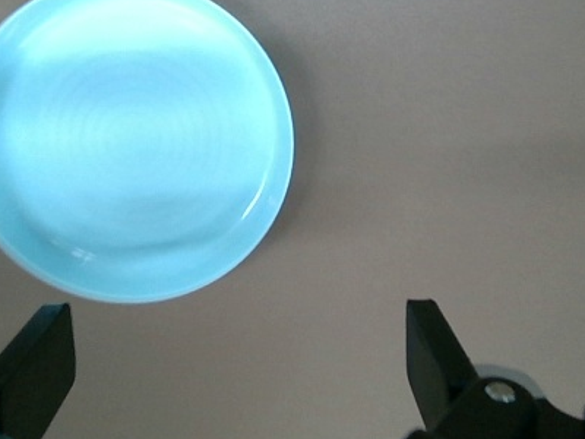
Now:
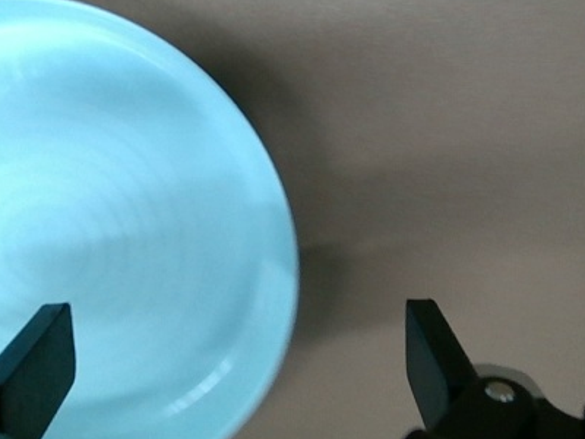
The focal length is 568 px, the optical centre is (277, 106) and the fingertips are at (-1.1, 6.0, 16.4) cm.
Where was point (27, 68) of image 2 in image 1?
[140, 27]
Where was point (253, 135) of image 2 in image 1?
[282, 91]
